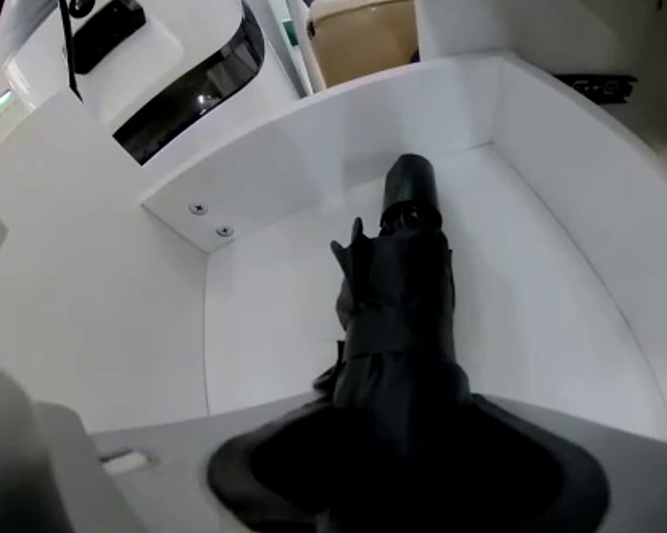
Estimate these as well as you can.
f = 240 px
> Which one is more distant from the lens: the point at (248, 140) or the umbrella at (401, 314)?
The point at (248, 140)
